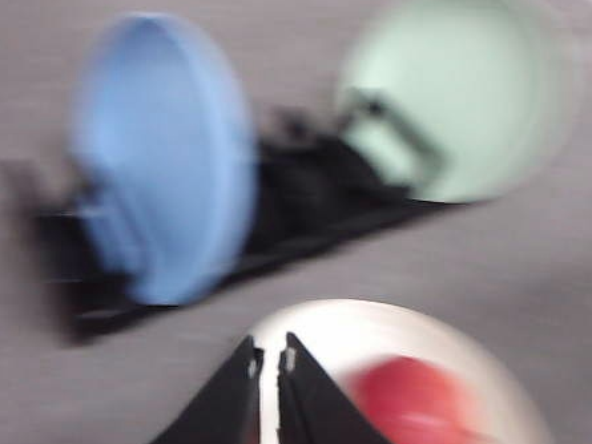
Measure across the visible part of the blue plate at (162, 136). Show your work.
Physical size ≈ 19.3 cm
Opposite edges: (164, 15), (164, 303)
Size in pixels = 303 - 15 = 288 px
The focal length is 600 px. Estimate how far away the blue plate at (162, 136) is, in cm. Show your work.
Distance = focal length · physical size / size in pixels = 600 · 19.3 / 288 = 40.2 cm
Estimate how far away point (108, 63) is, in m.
0.468
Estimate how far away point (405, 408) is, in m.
0.359
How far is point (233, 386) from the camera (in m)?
0.100
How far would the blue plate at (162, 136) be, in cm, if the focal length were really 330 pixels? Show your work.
Distance = focal length · physical size / size in pixels = 330 · 19.3 / 288 = 22.1 cm
